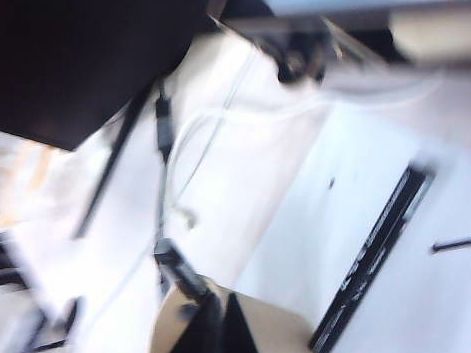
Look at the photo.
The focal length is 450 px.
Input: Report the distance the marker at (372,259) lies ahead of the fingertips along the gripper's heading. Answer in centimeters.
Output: 14 centimeters
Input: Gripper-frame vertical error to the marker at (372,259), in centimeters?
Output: down: 15 centimeters
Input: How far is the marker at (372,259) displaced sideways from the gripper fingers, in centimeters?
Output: right: 7 centimeters
